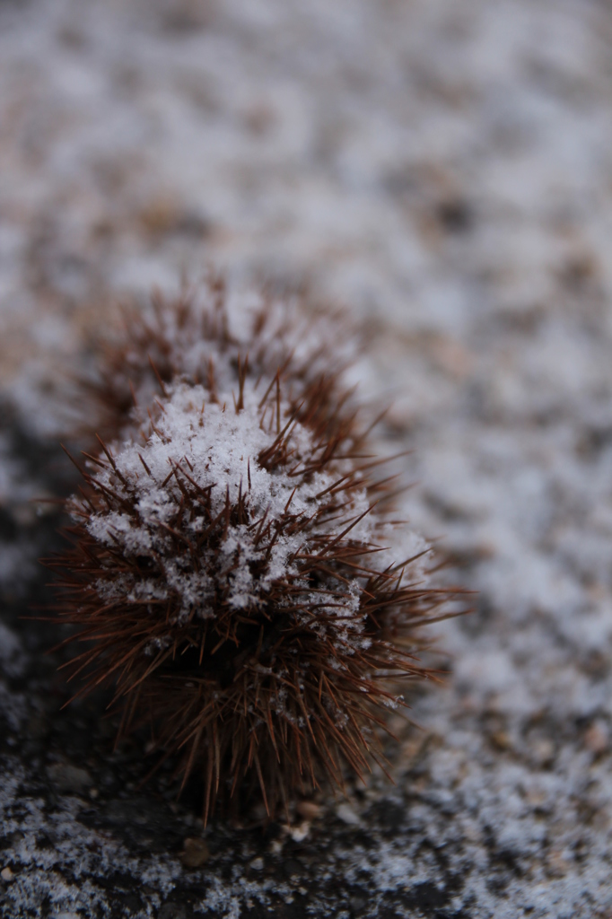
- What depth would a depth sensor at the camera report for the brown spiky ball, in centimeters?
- 10.3 centimeters
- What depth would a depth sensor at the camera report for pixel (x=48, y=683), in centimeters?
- 12.8 centimeters
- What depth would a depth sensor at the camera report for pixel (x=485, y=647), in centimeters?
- 14.6 centimeters
